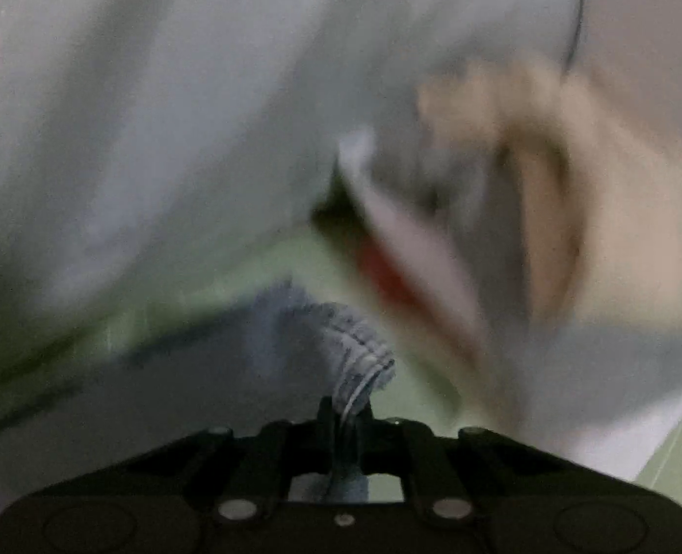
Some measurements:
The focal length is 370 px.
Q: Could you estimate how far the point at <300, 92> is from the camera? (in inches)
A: The depth is 8.8 in.
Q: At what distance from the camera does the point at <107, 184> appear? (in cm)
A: Roughly 18.2 cm from the viewpoint.
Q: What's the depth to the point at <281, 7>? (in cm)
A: Estimated at 17.1 cm.
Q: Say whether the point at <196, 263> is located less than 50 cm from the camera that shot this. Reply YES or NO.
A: YES.
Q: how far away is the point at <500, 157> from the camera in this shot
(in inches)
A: Somewhere near 7.2 in.
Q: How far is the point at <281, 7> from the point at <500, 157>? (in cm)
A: Roughly 15.4 cm.
